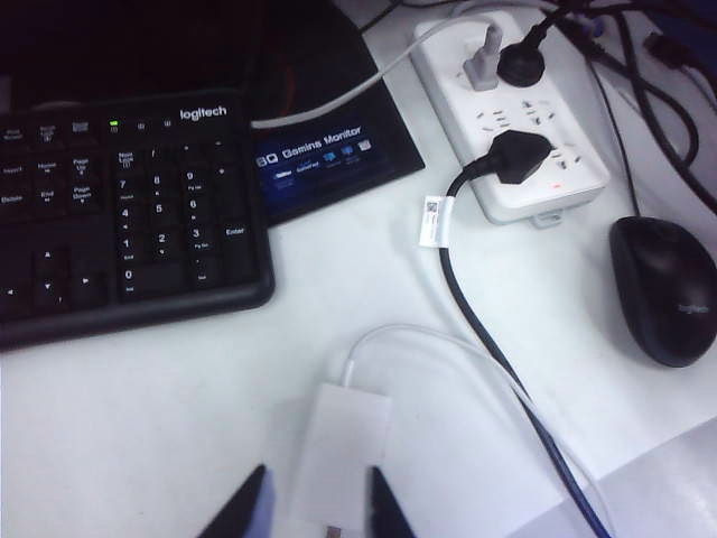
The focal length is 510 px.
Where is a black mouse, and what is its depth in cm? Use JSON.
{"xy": [668, 293], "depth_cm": 32.6}
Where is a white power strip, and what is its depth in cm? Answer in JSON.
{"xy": [527, 123], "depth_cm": 38.3}
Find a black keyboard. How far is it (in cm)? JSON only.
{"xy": [123, 213], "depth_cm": 30.1}
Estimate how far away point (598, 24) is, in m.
0.558
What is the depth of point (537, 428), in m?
0.311
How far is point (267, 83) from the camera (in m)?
0.392
